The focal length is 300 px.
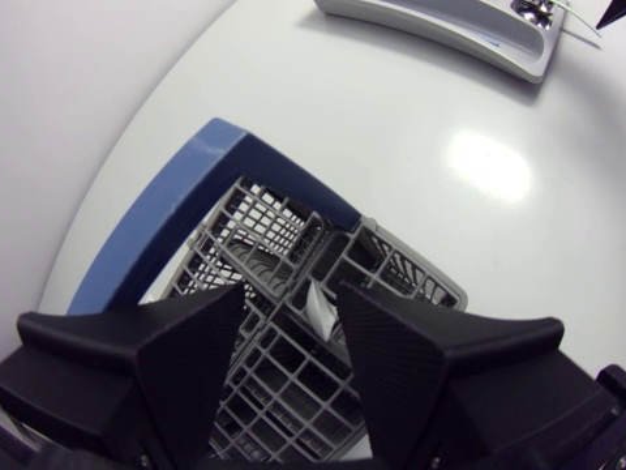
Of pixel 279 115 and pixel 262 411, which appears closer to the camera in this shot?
pixel 262 411

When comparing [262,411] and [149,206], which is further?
[262,411]

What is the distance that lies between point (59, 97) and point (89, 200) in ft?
0.777

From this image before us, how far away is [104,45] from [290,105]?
43.2 centimetres

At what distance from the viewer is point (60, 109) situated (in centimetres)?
38.5

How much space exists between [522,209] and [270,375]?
236 millimetres

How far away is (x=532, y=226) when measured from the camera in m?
0.205

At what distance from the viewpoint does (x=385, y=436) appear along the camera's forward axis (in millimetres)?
65

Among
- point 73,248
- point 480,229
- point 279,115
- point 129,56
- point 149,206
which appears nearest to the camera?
point 149,206

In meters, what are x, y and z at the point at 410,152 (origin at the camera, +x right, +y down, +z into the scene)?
(0.095, -0.078, 0.267)

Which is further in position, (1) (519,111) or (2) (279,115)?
(2) (279,115)

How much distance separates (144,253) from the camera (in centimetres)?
5.9

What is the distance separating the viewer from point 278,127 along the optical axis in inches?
13.32

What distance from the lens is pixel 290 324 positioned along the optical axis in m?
0.146

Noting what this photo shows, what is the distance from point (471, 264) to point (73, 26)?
708 millimetres

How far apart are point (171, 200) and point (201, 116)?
410 millimetres

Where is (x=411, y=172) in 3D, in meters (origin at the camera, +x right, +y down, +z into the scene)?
(0.093, -0.056, 0.262)

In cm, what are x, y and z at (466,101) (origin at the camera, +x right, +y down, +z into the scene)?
(16.2, -13.4, 25.5)

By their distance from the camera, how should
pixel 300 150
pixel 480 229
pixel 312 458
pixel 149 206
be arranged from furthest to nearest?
pixel 300 150 → pixel 480 229 → pixel 312 458 → pixel 149 206

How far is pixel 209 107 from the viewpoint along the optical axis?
0.406 metres

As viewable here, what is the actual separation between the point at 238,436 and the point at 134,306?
0.120m

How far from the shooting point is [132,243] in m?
0.061

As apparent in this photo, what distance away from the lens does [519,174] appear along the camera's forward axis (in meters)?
0.219
